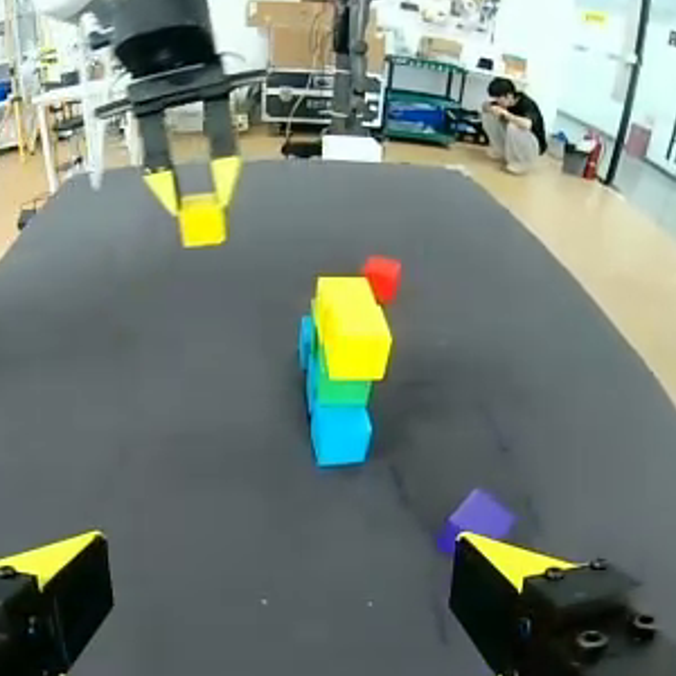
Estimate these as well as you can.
**Question:** Sliding a ruler held flat across the picture from its bottom edge upward, which of the small matte blue cube at (341, 429) or the yellow cube at (352, 321) does the ruler reach first?
**Answer:** the small matte blue cube

**Question:** If you edit the photo so the purple cube at (481, 514) and the yellow cube at (352, 321) trade places, would the purple cube at (481, 514) then be on the right or left of the yellow cube at (352, 321)?
**Answer:** left

**Question:** Would the claim 'the yellow cube at (352, 321) sits to the left of the purple cube at (481, 514) from the camera's view' be a mistake?
**Answer:** no

**Question:** After turning the picture upside down, would the yellow cube at (352, 321) end up nearer the bottom edge than the small matte blue cube at (341, 429)?
**Answer:** yes

**Question:** If both were the same real size, which would look bigger in the photo: the red cube at (381, 271) or the purple cube at (481, 514)?
**Answer:** the purple cube

